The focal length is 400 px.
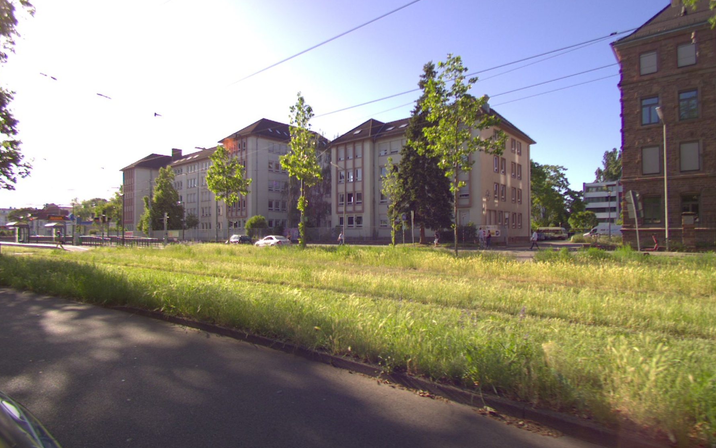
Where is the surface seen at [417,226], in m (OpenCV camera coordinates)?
(6.78, 0.29, 46.34)

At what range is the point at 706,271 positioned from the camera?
10.6 metres

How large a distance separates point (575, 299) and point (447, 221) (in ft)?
106

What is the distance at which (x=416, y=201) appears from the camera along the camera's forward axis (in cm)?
3901

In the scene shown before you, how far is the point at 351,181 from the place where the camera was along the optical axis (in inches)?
2277

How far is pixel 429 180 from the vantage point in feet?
129

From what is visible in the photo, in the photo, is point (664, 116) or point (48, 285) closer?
point (48, 285)

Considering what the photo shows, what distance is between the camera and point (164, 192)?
78.2m

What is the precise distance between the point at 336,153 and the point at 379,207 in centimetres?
1070

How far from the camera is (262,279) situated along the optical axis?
1140 cm

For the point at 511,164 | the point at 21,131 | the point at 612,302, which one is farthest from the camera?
the point at 511,164

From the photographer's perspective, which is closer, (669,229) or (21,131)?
(21,131)

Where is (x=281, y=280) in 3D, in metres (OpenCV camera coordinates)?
(-2.05, 1.48, 10.71)

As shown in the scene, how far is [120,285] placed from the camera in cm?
858

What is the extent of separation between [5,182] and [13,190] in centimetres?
162

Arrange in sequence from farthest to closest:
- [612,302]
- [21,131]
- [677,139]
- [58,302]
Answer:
[677,139] > [21,131] > [58,302] > [612,302]

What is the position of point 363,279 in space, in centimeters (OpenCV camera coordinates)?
(13, 138, 1036)

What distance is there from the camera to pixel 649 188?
3195cm

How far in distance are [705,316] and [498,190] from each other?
45538 millimetres

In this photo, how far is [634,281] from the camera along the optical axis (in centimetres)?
1010

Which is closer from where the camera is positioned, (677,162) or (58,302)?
(58,302)

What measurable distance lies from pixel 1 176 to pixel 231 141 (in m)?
51.1

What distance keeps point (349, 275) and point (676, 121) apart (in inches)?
1258
